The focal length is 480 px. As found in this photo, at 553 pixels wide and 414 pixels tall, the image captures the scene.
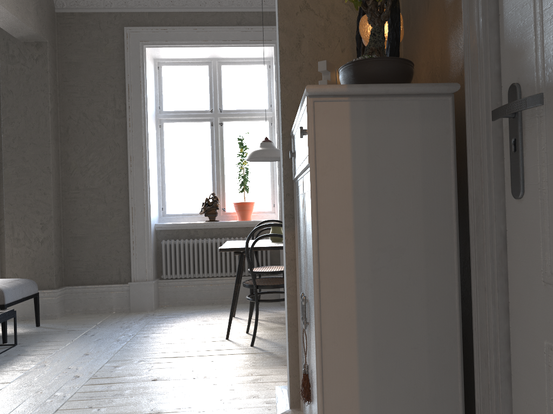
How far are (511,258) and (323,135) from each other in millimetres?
481

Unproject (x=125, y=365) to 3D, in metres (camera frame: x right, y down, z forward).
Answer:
(-1.15, 1.06, 3.20)

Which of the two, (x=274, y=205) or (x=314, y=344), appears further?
(x=274, y=205)

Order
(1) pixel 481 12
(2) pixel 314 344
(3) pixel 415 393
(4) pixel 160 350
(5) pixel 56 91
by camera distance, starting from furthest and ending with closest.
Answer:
(5) pixel 56 91, (4) pixel 160 350, (2) pixel 314 344, (3) pixel 415 393, (1) pixel 481 12

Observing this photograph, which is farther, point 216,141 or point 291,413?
point 216,141

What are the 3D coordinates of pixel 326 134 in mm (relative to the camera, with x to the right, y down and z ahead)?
(68, -166, 1094)

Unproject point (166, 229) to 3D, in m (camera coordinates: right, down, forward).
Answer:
(-1.43, 0.24, 5.22)

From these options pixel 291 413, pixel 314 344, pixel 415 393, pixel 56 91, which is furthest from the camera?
pixel 56 91

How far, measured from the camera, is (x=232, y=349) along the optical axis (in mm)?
3510

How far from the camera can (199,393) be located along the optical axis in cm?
267

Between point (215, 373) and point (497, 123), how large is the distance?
8.19 ft

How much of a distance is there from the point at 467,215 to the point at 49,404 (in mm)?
2453

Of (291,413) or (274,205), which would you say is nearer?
(291,413)

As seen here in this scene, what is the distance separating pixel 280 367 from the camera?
10.1 feet

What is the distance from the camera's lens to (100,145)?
499cm

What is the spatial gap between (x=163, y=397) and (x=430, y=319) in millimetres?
1999

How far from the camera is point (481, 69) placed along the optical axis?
3.38 feet

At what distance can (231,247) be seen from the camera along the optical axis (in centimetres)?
376

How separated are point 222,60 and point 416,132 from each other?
473cm

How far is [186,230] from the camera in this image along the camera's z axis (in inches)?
207

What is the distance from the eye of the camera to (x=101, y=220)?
16.4 ft

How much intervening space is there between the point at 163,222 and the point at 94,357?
85.6 inches

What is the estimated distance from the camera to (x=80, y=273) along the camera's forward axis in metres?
4.97
